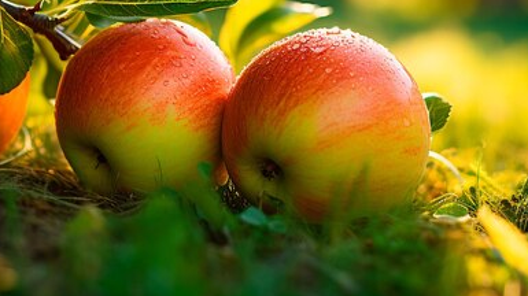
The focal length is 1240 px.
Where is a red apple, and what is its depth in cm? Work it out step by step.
Pixel: (327, 128)
Edges: (225, 119), (428, 136)
Size in pixels = √((428 - 225)² + (136 - 119)²) = 204 px
Physical size ≈ 7.6 cm
Depth = focal length · physical size / size in pixels = 1240 · 7.6 / 204 = 46.2 cm
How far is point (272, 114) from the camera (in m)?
0.463
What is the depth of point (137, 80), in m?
0.482
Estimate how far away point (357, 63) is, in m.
0.473
